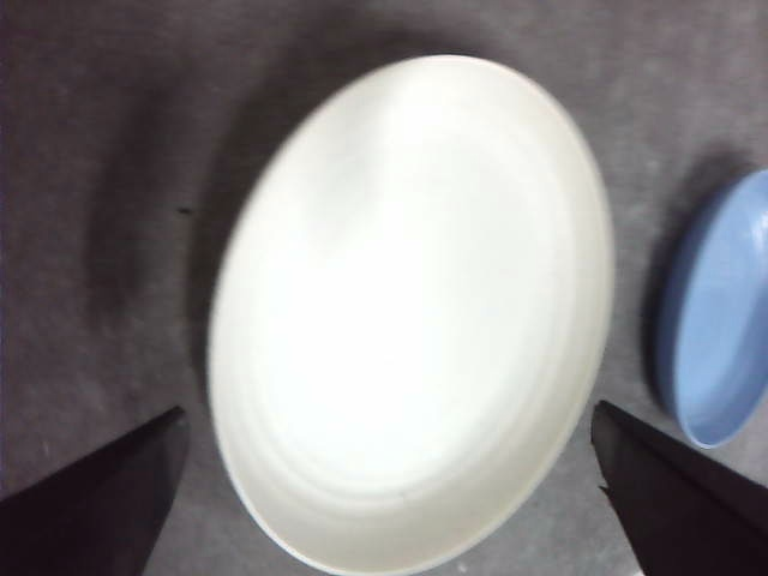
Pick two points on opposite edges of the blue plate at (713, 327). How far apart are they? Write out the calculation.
Physical span ≈ 17.6 cm
Edge pixels: (712, 203), (712, 447)
Apparent span = 447 - 203 = 244 px
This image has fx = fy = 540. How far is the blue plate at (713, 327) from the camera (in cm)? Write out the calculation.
Depth = focal length * physical span / apparent span = 540 * 17.6 / 244 = 39.0 cm
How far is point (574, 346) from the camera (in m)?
0.31
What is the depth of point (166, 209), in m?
0.17
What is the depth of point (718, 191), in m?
0.39
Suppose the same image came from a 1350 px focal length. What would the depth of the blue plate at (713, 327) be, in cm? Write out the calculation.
Depth = focal length * physical span / apparent span = 1350 * 17.6 / 244 = 97.4 cm
